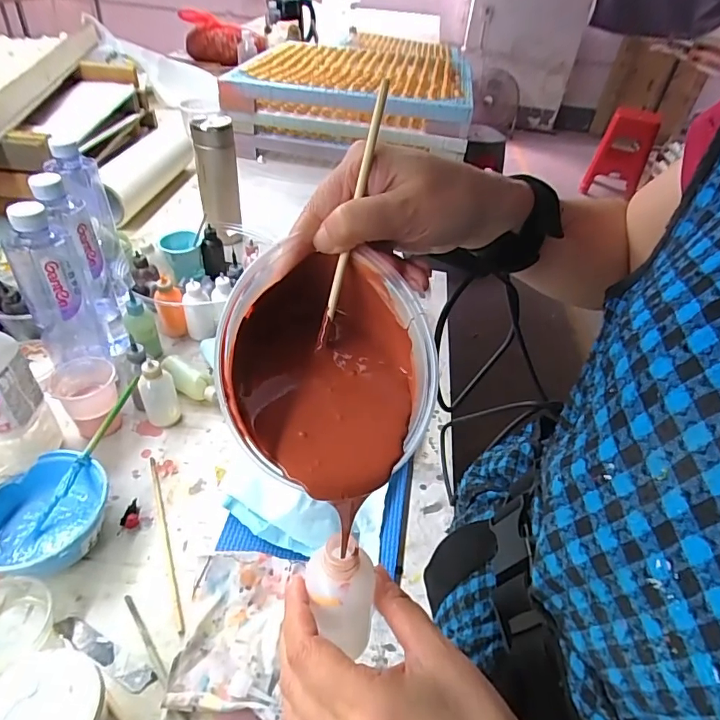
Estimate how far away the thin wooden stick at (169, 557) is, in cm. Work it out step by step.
Edge pixels: (151, 456), (183, 637)
True size ≈ 17.8 cm
Apparent size = sqrt((183 - 151)^2 + (637 - 456)^2) = 184 px
Focal length ≈ 480 px
Distance from the camera = focal length * true size / apparent size = 480 * 17.8 / 184 = 46.4 cm
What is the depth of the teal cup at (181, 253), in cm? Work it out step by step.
Edge pixels: (179, 230), (179, 283)
True size ≈ 8.3 cm
Apparent size = 283 - 230 = 53 px
Distance from the camera = focal length * true size / apparent size = 480 * 8.3 / 53 = 75.2 cm
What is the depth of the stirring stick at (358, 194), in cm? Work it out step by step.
Edge pixels: (387, 78), (321, 347)
True size ≈ 14.0 cm
Apparent size = sqrt((387 - 321)^2 + (347 - 78)^2) = 277 px
Distance from the camera = focal length * true size / apparent size = 480 * 14.0 / 277 = 24.3 cm
